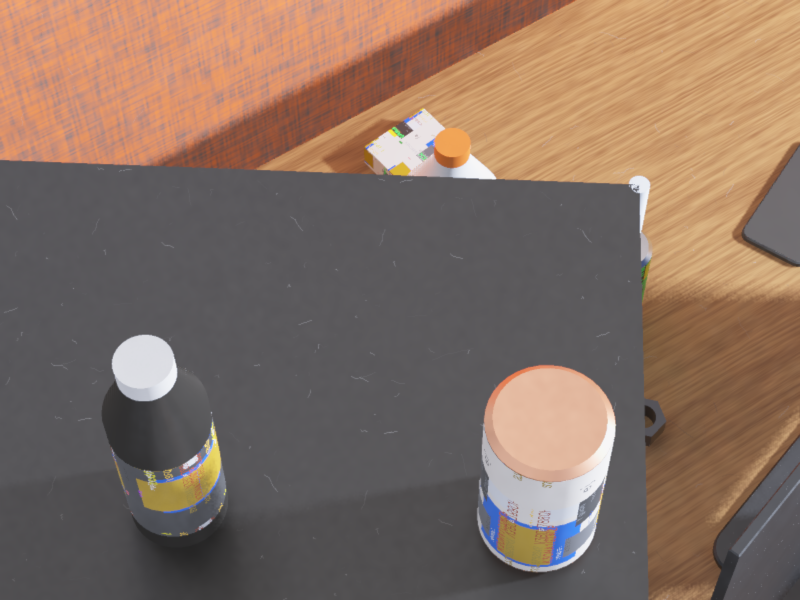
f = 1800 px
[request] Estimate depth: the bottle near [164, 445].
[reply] 35.5 inches
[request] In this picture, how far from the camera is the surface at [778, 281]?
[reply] 70.2 inches
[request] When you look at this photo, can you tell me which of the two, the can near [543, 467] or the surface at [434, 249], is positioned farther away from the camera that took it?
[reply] the surface at [434, 249]
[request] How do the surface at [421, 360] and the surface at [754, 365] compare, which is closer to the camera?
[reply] the surface at [421, 360]
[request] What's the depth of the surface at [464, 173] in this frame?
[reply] 59.2 inches
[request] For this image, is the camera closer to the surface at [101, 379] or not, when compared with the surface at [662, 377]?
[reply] yep
